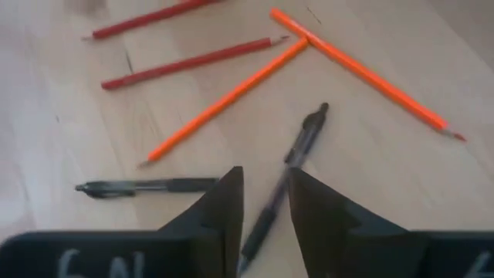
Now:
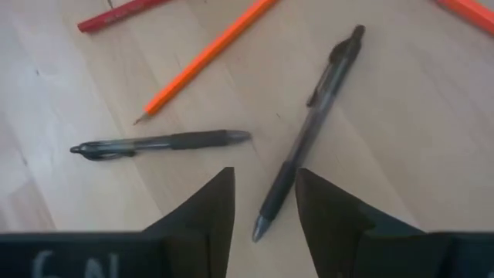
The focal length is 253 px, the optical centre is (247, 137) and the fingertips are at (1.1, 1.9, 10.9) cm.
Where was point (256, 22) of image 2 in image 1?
[248, 92]
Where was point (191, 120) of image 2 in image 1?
[186, 168]
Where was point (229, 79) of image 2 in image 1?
[221, 136]
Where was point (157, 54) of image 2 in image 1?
[163, 112]
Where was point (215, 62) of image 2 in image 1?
[211, 121]
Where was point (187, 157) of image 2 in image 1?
[180, 200]
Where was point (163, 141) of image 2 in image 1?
[160, 184]
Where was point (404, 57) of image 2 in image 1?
[358, 128]
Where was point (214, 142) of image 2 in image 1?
[205, 187]
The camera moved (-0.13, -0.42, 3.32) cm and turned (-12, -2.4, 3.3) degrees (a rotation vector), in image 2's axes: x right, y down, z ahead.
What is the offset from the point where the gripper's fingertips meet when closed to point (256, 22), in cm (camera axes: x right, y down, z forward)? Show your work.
In image 1: (248, 92)
Lens distortion: small, but the parallax is too slight for a reliable depth
Estimated depth ≈ 16.0 cm
Right of the camera = (x - centre x) · depth / focal length = (256 - 247) · 16.0 / 253 = 0.6 cm
Down from the camera = (y - centre y) · depth / focal length = (22 - 137) · 16.0 / 253 = -7.3 cm
Offset = (right, down, depth) - fingertips = (0.6, -7.3, 16.0) - (1.1, 1.9, 10.9) = (-0.5, -9.2, 5.1) cm
Would the fingertips close on that exact spot? no
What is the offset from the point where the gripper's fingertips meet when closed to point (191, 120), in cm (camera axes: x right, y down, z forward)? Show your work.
In image 1: (186, 168)
Lens distortion: small
Corrected for the turn = (186, 168) rotated by (12, 2.4, -3.3) degrees = (198, 118)
Disparity in x = 198 - 191 = 7 px, too small to triangulate
Estimated depth ≈ 17.3 cm
Right of the camera = (x - centre x) · depth / focal length = (191 - 247) · 17.3 / 253 = -3.8 cm
Down from the camera = (y - centre y) · depth / focal length = (120 - 137) · 17.3 / 253 = -1.2 cm
Offset = (right, down, depth) - fingertips = (-3.8, -1.2, 17.3) - (1.1, 1.9, 10.9) = (-4.9, -3.1, 6.4) cm
Would the fingertips close on that exact spot? no
